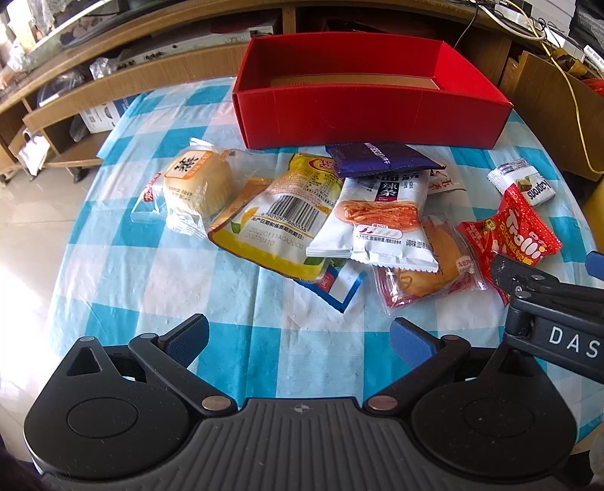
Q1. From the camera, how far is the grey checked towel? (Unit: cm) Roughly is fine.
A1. not in frame

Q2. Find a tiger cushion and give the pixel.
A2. not found

Q3. Find the depth of the blue-and-white checked table at (151, 272). (Unit: cm) Roughly is fine.
A3. 21 cm

Q4. Determine whether the point at (230, 360) is positioned farther from the camera than the point at (343, 70). (yes/no)
A4. no

Q5. Give a pixel on a yellow pouch, and its distance along the optical axis in cm.
A5. (272, 223), 18 cm

